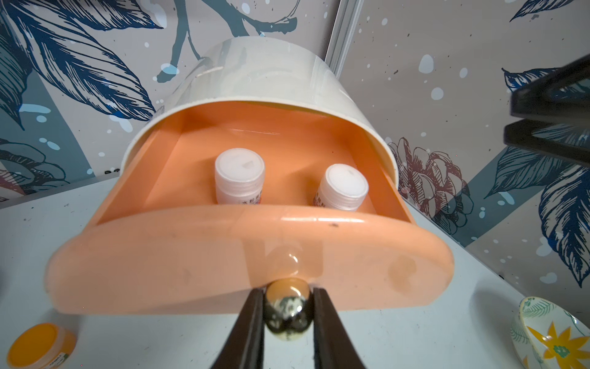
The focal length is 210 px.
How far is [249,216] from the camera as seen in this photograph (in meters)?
0.071

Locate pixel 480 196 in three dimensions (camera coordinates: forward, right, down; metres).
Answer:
(0.435, 0.399, 0.033)

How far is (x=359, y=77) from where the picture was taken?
1.822 ft

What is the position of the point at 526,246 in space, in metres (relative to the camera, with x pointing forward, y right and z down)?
(0.405, 0.461, 0.122)

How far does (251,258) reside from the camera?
80 mm

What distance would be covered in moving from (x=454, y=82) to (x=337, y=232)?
0.493 meters

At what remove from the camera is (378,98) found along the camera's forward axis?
0.533 metres

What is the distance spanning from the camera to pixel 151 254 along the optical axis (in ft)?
0.243

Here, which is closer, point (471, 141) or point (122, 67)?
point (122, 67)

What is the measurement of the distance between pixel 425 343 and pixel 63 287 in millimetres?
383

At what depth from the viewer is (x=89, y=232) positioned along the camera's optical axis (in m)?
0.074

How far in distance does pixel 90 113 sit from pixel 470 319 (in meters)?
0.685

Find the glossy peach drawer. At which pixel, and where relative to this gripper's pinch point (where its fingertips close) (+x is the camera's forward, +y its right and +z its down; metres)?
(192, 265), offset (-0.016, -0.038, -0.020)

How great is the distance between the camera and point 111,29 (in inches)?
12.12

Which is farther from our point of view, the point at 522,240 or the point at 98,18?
the point at 522,240

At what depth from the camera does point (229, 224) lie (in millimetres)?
70

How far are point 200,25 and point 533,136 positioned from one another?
18.64 inches

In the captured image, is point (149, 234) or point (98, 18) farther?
point (98, 18)
